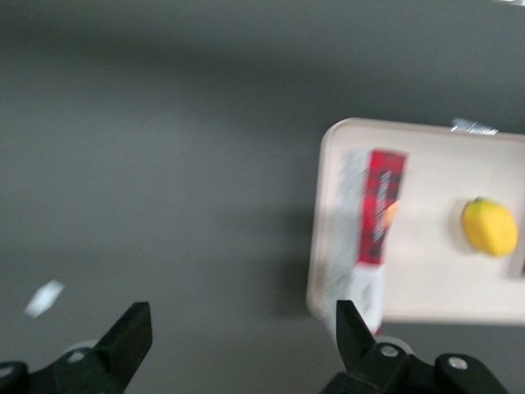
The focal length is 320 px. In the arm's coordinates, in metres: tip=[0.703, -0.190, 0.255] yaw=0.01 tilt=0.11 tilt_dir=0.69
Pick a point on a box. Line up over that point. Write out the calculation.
Box: pixel (373, 222)
Spot straight below the gripper: (237, 223)
Gap right in the image ≈ 0.146 m
Gap up in the image ≈ 0.013 m
Image right, in the arm's axes = (cos(yaw), sin(yaw)) = (cos(0.01), sin(0.01)) = (1.000, 0.010)
Image up, in the arm's axes = (-sin(yaw), cos(yaw)) = (-0.010, 1.000)
Move = gap right × image right + gap up × image up = 0.146 × (1.000, 0.010) + 0.013 × (-0.010, 1.000) = (0.146, 0.014) m
Goal = tip + move = (0.703, -0.190) + (0.146, 0.014) = (0.849, -0.176) m
Distance to move = √(0.146² + 0.014²) = 0.147 m
Lined up to begin with (within 0.02 m)? 0.147 ≥ 0.02, so no
